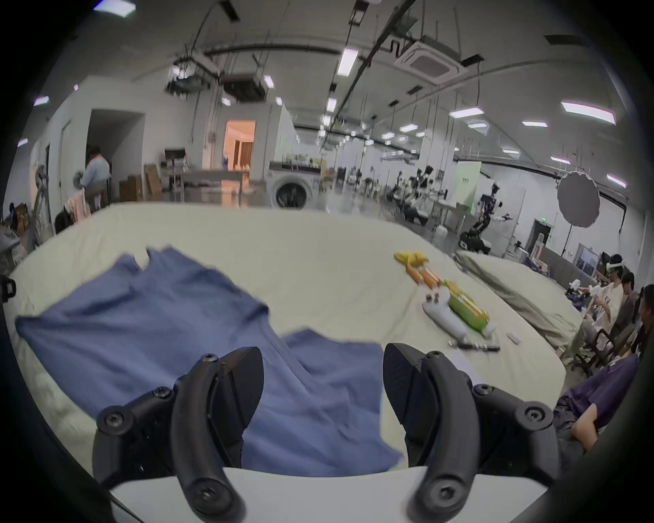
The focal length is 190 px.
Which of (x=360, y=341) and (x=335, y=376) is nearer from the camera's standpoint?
(x=335, y=376)

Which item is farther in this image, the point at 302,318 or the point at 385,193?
the point at 385,193

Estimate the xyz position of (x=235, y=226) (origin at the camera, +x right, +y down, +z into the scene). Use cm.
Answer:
(-33.6, -13.1, 65.5)

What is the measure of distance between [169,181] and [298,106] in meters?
6.03

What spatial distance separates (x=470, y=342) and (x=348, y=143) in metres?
8.37

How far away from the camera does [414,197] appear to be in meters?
4.61

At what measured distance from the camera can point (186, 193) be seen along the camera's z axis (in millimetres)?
4289

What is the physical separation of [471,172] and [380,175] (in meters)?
4.21

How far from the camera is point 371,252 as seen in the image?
63.3cm

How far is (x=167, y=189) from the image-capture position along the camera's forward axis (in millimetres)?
4248

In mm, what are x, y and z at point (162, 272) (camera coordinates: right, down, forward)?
(-372, 24, 335)

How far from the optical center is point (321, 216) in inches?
38.08

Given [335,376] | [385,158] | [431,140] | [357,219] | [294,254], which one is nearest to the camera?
[335,376]

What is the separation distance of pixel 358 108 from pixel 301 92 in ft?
8.49

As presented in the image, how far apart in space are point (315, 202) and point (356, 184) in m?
6.21

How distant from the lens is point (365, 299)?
395mm

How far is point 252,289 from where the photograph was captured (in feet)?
1.20

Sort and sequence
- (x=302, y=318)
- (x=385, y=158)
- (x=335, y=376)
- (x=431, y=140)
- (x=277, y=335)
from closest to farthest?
(x=335, y=376) < (x=277, y=335) < (x=302, y=318) < (x=431, y=140) < (x=385, y=158)

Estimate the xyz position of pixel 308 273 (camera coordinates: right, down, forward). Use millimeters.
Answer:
(-45, 26, 454)

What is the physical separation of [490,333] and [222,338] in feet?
1.73

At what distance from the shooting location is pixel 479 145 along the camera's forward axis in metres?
6.22

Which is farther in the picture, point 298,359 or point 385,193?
point 385,193

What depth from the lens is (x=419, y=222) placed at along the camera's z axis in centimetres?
447.1
